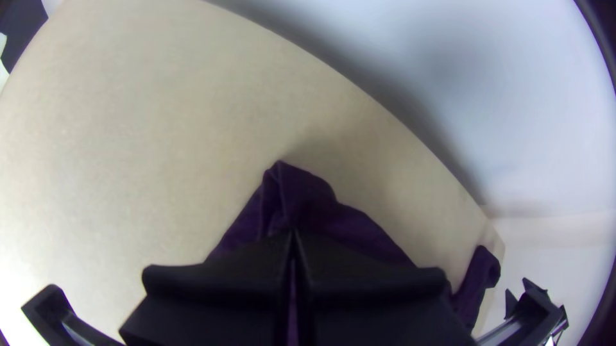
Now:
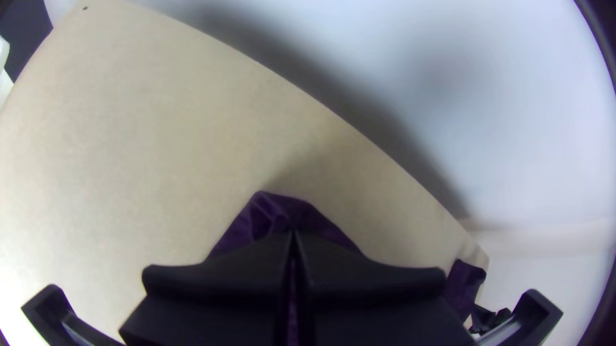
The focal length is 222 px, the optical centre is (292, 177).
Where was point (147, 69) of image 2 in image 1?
[149, 41]
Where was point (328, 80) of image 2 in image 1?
[341, 60]
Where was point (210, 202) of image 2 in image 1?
[221, 180]
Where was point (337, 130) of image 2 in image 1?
[357, 102]
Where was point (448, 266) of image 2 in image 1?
[468, 253]
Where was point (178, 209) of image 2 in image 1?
[183, 189]
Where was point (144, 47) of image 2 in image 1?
[146, 20]
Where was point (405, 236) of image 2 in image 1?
[430, 219]
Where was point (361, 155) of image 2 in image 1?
[384, 130]
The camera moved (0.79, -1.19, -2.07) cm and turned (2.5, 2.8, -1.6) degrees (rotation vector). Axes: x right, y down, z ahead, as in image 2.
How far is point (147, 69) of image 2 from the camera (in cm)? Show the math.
Same point in image 1: (149, 41)
Lens distortion: too large to triangulate
Depth ≈ 13.9 cm
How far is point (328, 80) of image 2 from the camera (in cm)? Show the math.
Same point in image 1: (341, 60)
Lens distortion: too large to triangulate
Depth ≈ 42.7 cm
